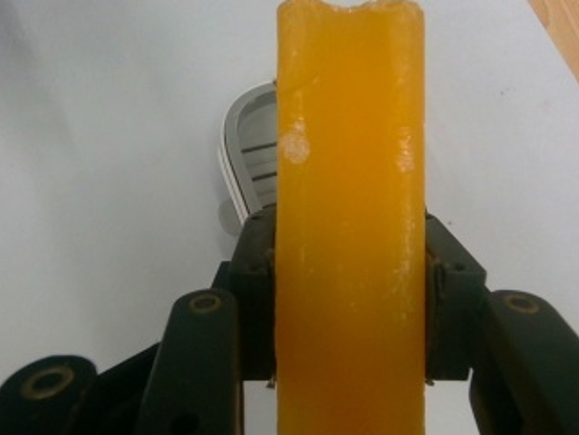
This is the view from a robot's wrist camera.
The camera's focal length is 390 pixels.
So how far away from us is the surface at (53, 299) in this picture?

~24 centimeters

i need the depth for the surface at (442, 227)

~9 centimeters

how far is it the block at pixel (348, 225) to the surface at (212, 232)

~18 centimeters

Work out whether the block at pixel (348, 225) or the surface at (212, 232) is the more distant one.

The surface at (212, 232)

The surface at (543, 167) — depth?

~25 centimeters

The surface at (549, 316) and the surface at (335, 185): distance?

~4 centimeters

Is the surface at (388, 80) more than 3 centimeters from where the picture was taken?

Yep

